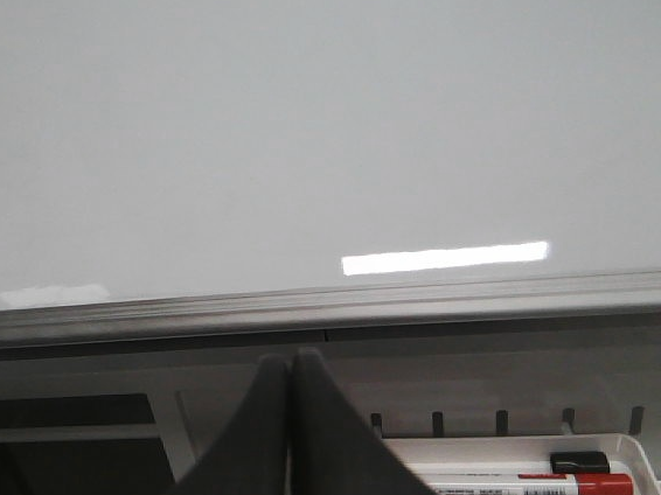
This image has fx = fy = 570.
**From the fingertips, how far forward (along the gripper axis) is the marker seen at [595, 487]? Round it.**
17 cm

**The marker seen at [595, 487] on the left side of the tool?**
No

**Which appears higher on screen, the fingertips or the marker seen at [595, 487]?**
The fingertips

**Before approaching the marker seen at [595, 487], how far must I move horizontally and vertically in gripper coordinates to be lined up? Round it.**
Right: 18 cm / down: 19 cm

